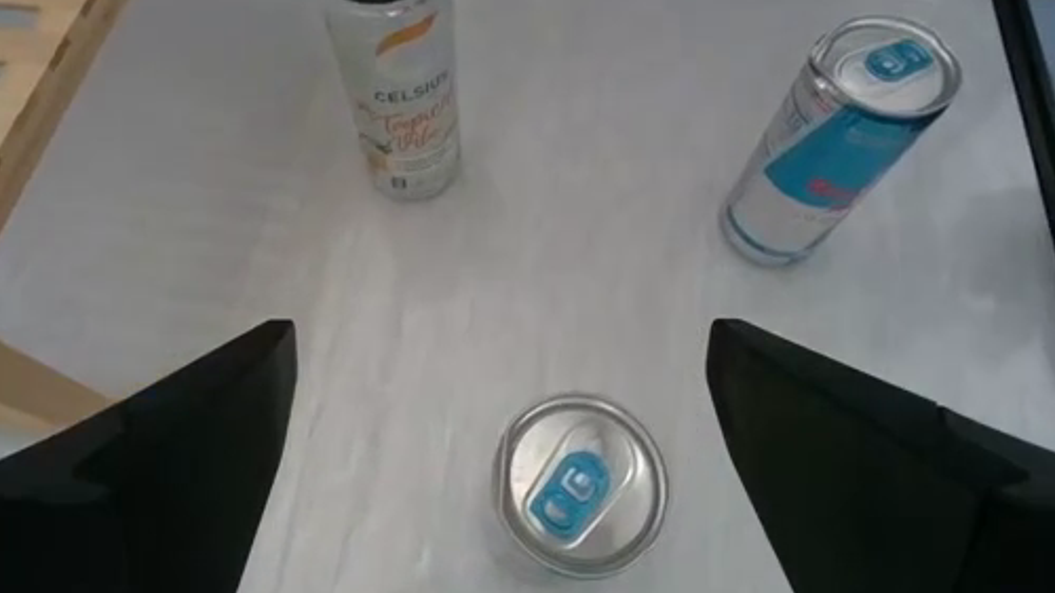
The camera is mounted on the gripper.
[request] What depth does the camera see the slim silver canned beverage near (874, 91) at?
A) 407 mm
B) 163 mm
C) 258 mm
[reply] C
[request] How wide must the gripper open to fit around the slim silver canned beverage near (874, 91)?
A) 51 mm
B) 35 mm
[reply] A
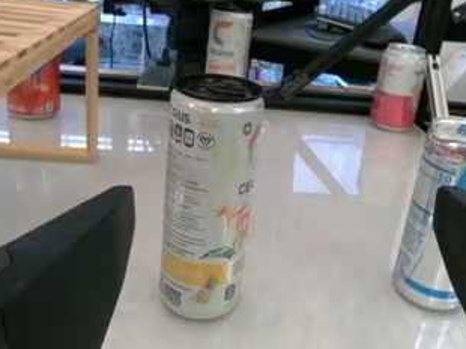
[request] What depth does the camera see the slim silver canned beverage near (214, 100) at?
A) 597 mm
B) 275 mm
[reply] B
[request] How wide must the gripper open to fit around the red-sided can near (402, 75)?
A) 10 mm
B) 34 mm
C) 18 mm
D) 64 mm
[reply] D
